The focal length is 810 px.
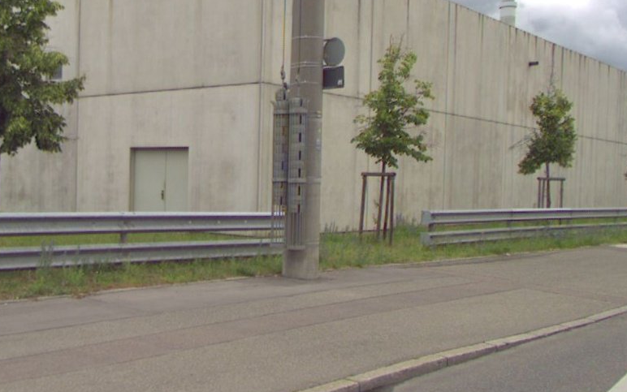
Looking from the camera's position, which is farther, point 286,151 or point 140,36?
point 140,36

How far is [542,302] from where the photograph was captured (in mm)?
11683

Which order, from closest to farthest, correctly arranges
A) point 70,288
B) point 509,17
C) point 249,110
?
point 70,288, point 249,110, point 509,17

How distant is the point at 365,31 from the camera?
23905 millimetres

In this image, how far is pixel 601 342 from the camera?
9244 mm

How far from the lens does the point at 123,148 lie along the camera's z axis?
22.5m

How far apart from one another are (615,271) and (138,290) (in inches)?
381

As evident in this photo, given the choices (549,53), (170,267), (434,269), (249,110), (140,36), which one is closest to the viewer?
(170,267)

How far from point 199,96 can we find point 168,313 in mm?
13020

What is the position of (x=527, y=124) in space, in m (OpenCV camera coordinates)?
(8.13, -2.71, 34.75)

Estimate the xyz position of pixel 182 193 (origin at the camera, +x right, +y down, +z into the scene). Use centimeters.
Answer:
(-351, -6, 2162)

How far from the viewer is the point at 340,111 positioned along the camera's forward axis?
75.1ft

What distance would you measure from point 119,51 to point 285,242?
12.7m

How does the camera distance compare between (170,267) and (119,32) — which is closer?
(170,267)

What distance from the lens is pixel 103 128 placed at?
75.2 ft

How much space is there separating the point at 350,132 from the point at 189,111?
187 inches

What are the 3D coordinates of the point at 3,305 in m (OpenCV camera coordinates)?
(-3.31, 1.16, 8.26)

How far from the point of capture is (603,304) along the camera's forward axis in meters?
12.0

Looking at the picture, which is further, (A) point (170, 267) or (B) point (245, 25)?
(B) point (245, 25)

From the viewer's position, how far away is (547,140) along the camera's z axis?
2781 centimetres

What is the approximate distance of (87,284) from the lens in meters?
9.82

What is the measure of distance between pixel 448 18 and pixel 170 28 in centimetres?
1079

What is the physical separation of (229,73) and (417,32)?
8238 millimetres
